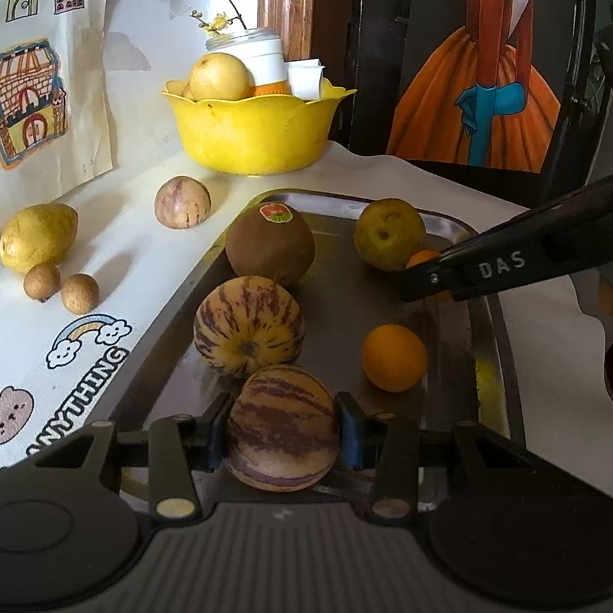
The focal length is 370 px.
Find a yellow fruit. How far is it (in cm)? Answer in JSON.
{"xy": [38, 236], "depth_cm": 22.3}
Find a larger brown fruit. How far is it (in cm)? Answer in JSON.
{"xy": [270, 242], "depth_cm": 21.7}
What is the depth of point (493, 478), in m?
0.063
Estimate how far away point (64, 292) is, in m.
0.207
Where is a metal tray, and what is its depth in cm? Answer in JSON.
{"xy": [344, 298], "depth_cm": 24.2}
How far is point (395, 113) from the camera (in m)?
0.662
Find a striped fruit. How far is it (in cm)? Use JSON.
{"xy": [248, 323], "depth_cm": 16.0}
